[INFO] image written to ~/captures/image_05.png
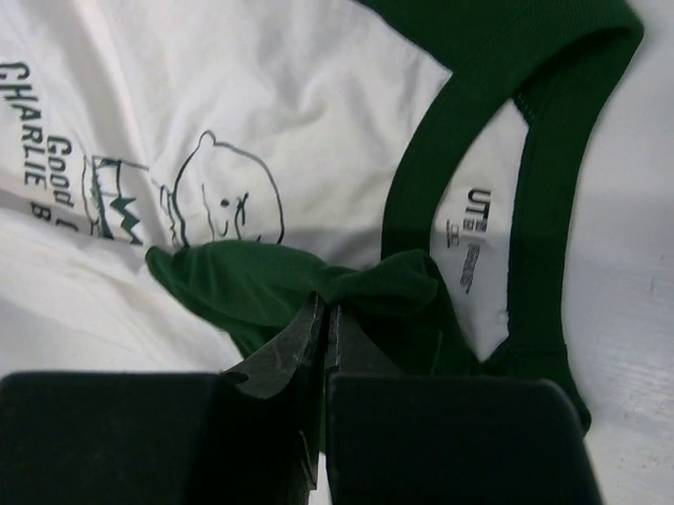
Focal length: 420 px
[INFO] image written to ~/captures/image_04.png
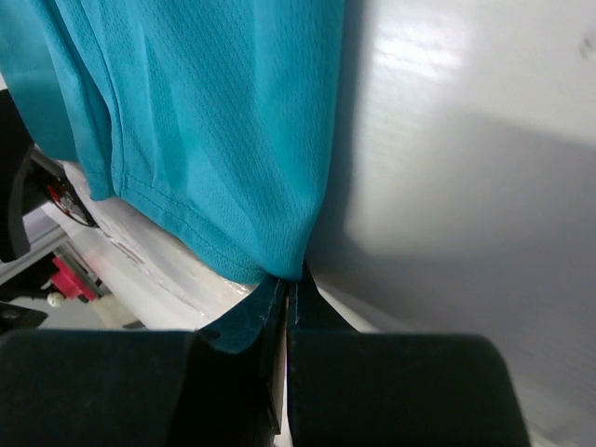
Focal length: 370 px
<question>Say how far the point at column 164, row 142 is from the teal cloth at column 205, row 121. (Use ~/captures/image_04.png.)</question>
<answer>4 centimeters</answer>
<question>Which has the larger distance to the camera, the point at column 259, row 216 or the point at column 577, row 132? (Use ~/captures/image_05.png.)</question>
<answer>the point at column 259, row 216</answer>
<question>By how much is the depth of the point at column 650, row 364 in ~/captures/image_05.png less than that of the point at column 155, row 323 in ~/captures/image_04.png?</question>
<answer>50 centimeters</answer>
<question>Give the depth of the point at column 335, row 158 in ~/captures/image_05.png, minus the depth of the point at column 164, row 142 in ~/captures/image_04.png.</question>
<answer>8 centimeters</answer>
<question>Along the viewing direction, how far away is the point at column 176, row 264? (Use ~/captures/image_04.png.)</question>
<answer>27 centimeters</answer>
